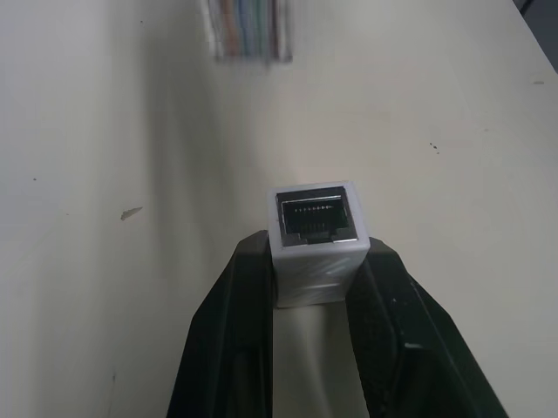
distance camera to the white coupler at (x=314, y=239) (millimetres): 75
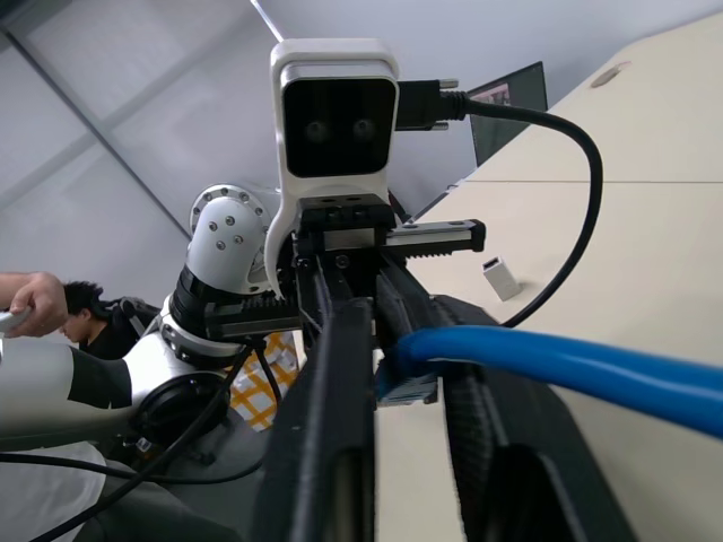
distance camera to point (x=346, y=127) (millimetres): 148
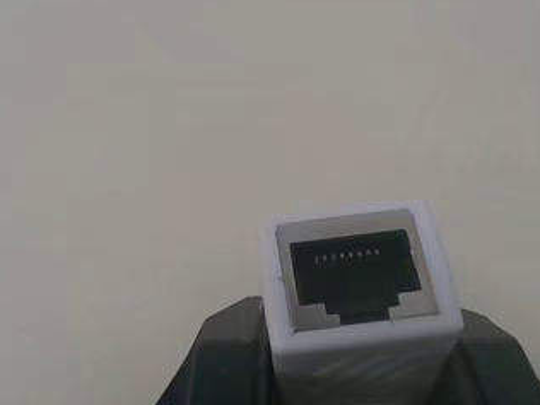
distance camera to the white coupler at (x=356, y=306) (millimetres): 75
